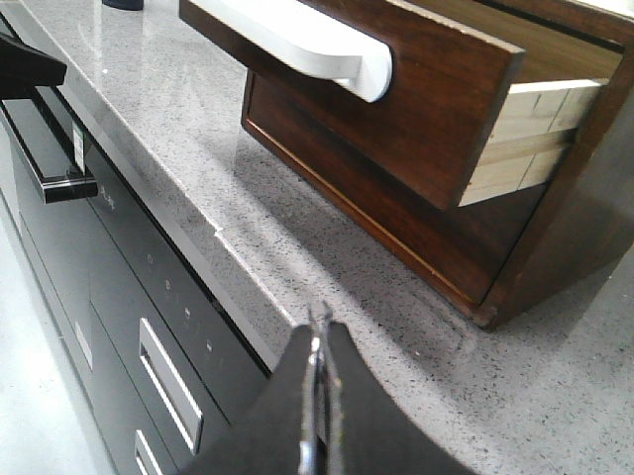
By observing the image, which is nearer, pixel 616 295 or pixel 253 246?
pixel 253 246

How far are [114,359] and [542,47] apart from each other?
29.63 inches

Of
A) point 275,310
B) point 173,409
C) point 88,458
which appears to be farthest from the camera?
point 88,458

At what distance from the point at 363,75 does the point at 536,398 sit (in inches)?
8.71

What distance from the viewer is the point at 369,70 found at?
244mm

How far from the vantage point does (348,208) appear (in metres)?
0.42

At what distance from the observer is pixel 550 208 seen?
0.28 metres

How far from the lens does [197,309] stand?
442 millimetres

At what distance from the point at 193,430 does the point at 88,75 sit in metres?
0.42

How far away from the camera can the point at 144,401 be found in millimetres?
688

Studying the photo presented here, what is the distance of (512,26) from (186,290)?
13.38 inches

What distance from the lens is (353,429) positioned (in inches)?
2.80

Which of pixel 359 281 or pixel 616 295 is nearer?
pixel 359 281

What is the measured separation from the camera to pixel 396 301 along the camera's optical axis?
0.35 m

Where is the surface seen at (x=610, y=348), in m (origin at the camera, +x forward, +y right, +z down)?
(0.360, 0.213, 0.090)

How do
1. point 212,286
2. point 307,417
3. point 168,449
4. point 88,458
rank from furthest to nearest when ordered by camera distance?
point 88,458 → point 168,449 → point 212,286 → point 307,417

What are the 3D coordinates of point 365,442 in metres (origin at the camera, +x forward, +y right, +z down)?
(0.067, 0.006, 0.030)

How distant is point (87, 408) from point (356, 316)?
1099mm

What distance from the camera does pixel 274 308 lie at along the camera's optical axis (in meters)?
0.32

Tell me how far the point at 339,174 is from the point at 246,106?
162 mm

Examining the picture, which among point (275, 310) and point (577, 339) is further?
point (577, 339)

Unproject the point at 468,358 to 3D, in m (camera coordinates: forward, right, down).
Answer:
(0.317, 0.096, 0.086)

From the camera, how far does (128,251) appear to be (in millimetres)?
591
